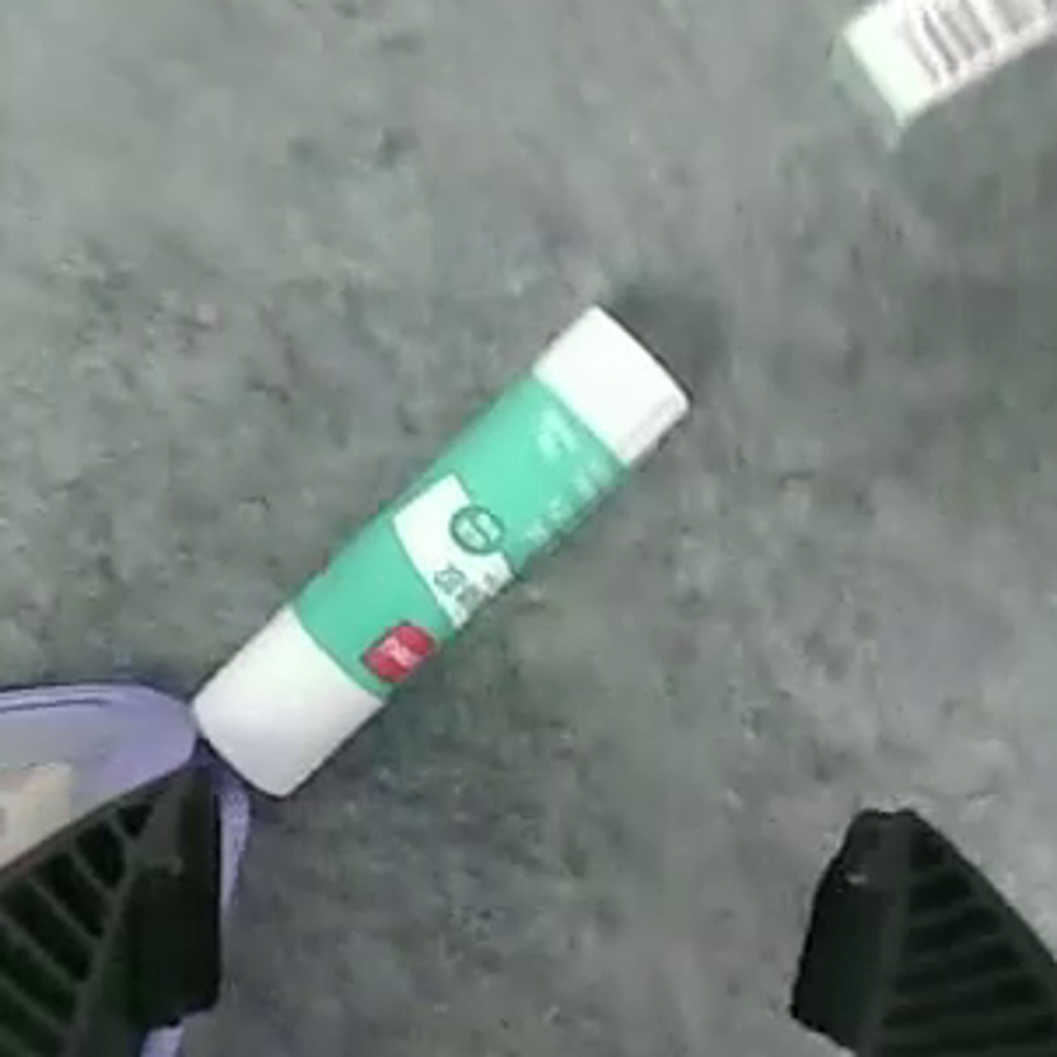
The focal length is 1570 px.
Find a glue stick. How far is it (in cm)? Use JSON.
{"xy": [558, 439], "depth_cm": 22.3}
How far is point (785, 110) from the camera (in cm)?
23.5
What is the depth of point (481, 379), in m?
0.244
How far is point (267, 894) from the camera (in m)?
0.245
